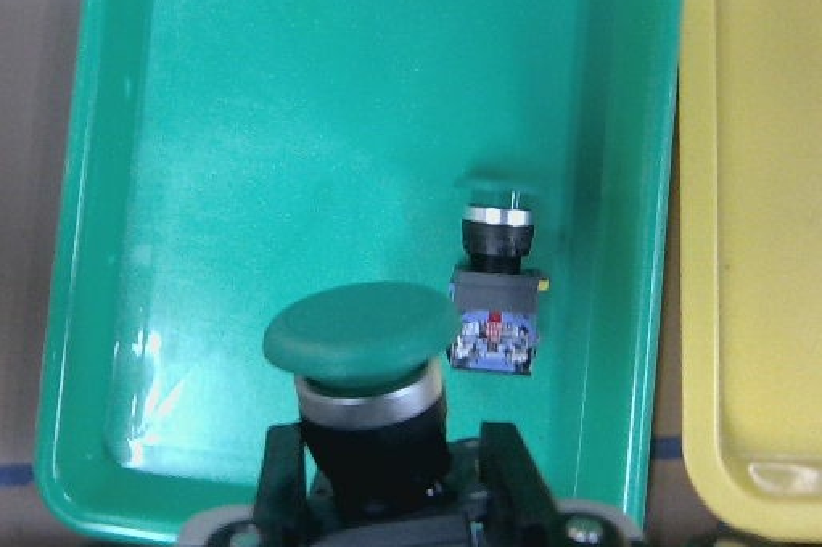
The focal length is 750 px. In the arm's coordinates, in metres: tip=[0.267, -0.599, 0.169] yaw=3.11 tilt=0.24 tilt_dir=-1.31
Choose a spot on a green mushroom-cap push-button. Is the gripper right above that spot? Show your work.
Green mushroom-cap push-button: at (361, 335)
Where the gripper would land: (391, 468)
Gap right in the image ≈ -0.004 m
Gap up in the image ≈ 0.030 m
Image right, in the arm's axes = (cos(yaw), sin(yaw)) = (cos(3.11), sin(3.11)) = (-1.000, 0.032)
Image up, in the arm's axes = (-sin(yaw), cos(yaw)) = (-0.032, -1.000)
Move = gap right × image right + gap up × image up = -0.004 × (-1.000, 0.032) + 0.030 × (-0.032, -1.000) = (0.003, -0.030) m
Goal = tip + move = (0.267, -0.599) + (0.003, -0.030) = (0.270, -0.629) m
Length of the move = √(0.003² + (-0.030)²) = 0.030 m
Lined up (within 0.02 m)? 0.030 ≥ 0.02, so no
